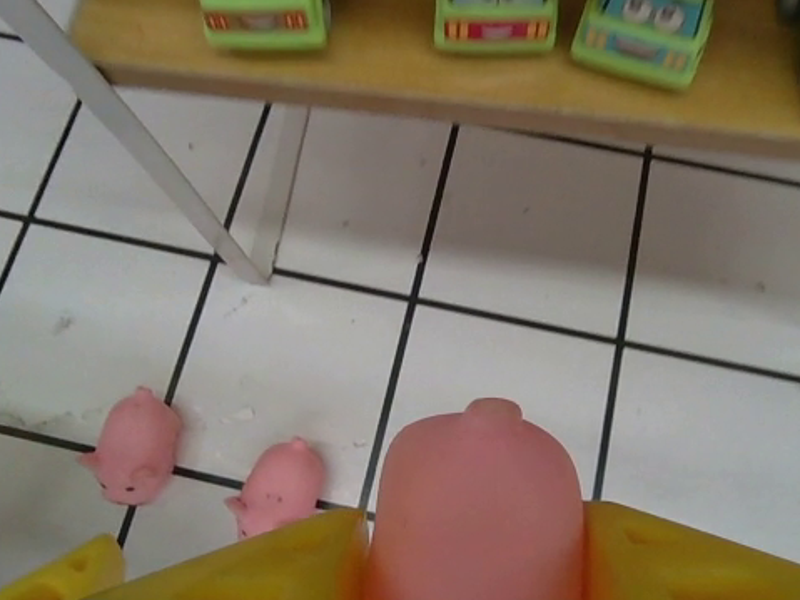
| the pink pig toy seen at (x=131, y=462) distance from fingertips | 22.7 centimeters |
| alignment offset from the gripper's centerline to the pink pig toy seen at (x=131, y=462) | left 13.7 centimeters / down 11.0 centimeters |
